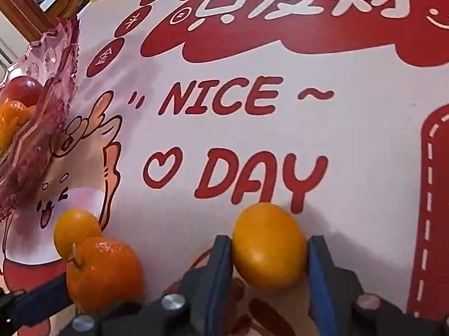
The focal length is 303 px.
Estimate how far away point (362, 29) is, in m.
0.19
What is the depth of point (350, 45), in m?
0.18
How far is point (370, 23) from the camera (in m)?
0.19
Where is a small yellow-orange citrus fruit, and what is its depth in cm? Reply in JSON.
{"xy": [270, 246], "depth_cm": 10.8}
